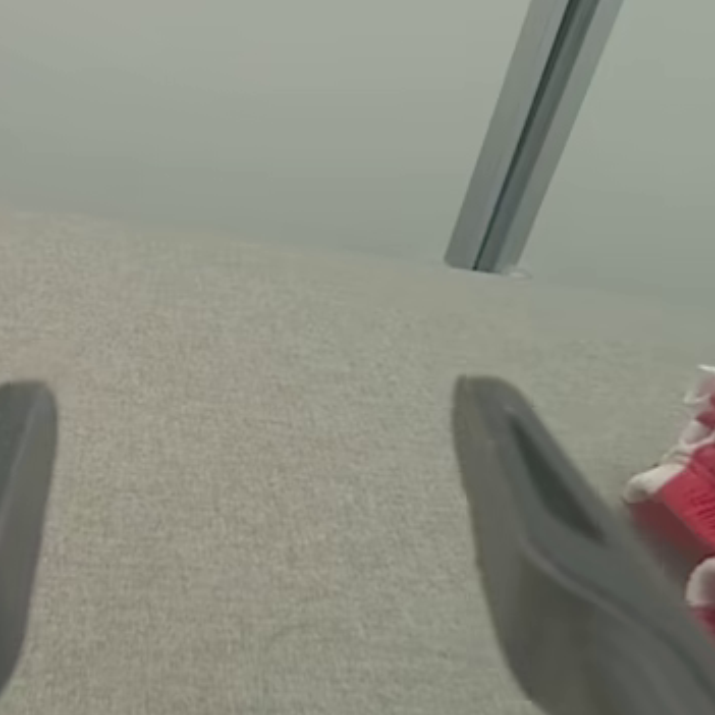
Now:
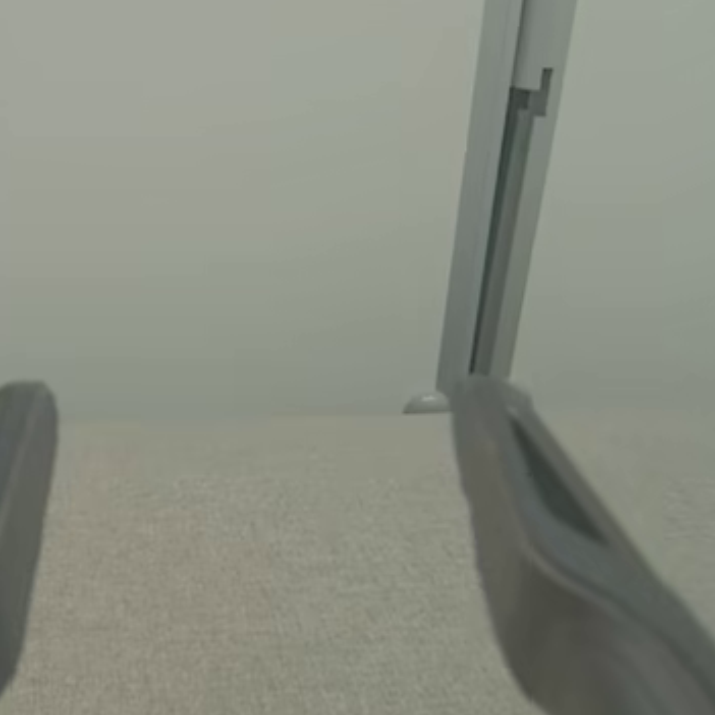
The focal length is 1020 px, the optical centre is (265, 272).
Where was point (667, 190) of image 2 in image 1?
[711, 99]
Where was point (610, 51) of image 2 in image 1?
out of view
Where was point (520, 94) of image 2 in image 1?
out of view
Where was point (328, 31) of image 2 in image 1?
out of view
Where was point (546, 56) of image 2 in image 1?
out of view
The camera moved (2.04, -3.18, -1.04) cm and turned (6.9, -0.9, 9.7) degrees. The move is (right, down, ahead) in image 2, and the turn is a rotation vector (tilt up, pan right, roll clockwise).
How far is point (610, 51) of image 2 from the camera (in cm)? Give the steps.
In image 1: out of view, so can't triangulate
Depth ≈ 74.5 cm
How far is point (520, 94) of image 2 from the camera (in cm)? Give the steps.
In image 1: out of view, so can't triangulate
Depth ≈ 75.4 cm
